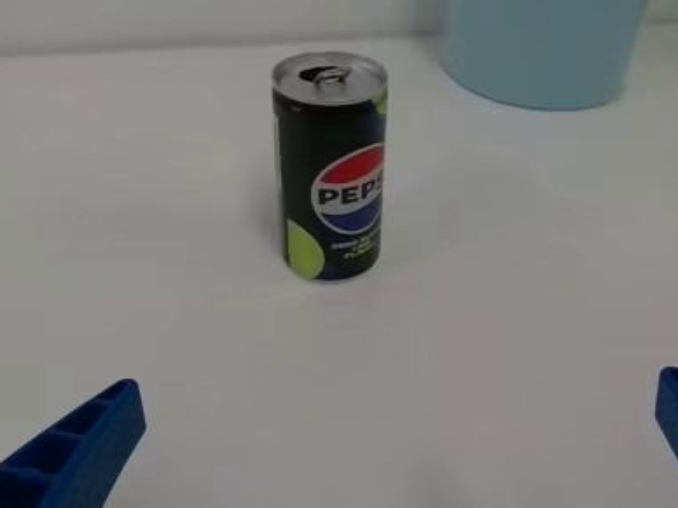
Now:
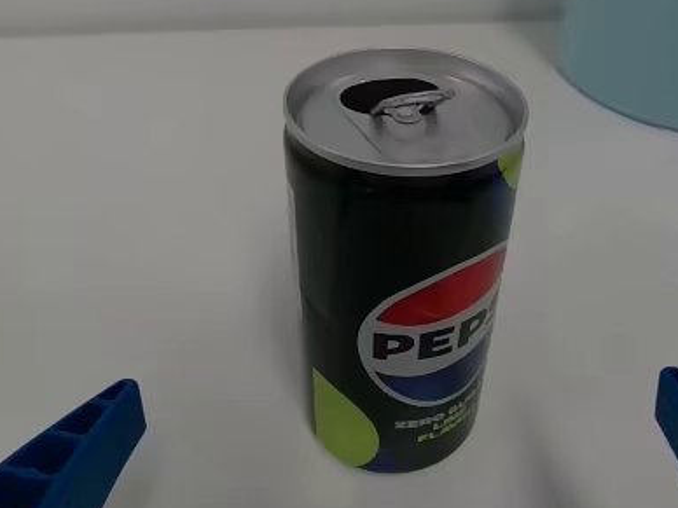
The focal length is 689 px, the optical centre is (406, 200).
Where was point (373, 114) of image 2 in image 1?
[314, 81]
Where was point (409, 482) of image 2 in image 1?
[341, 283]
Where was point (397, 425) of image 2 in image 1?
[333, 246]
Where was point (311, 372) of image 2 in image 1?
[286, 222]
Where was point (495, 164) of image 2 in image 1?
[370, 101]
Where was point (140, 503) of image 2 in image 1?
[196, 297]
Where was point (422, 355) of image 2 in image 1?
[343, 201]
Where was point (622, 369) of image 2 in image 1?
[464, 232]
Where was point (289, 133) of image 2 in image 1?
[274, 89]
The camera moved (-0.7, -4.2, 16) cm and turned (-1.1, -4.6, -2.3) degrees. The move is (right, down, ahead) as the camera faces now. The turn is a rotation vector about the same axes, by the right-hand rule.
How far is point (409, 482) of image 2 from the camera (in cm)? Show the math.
Same point in image 1: (341, 283)
Lens distortion: small
Corrected for the turn = (341, 283) rotated by (1.1, 4.6, 2.3) degrees = (394, 268)
Shift in y = 268 - 482 = -214 px
Pixels from centre = 268 - 200 = 68 px
Depth = (focal length * move down - pixels from centre * move ahead) / shift = (689 * (-4.2) - 68 * 16) / (-214) = (-2893.8 - 1088) / (-214) = -3981.8 / (-214) = 18.6 cm
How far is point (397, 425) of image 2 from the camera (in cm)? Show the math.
Same point in image 1: (333, 246)
Lens distortion: small
Corrected for the turn = (333, 246) rotated by (1.1, 4.6, 2.3) degrees = (387, 231)
Shift in y = 231 - 425 = -194 px
Pixels from centre = 231 - 200 = 31 px
Depth = (focal length * move down - pixels from centre * move ahead) / shift = (689 * (-4.2) - 31 * 16) / (-194) = (-2893.8 - 496) / (-194) = -3389.8 / (-194) = 17.5 cm
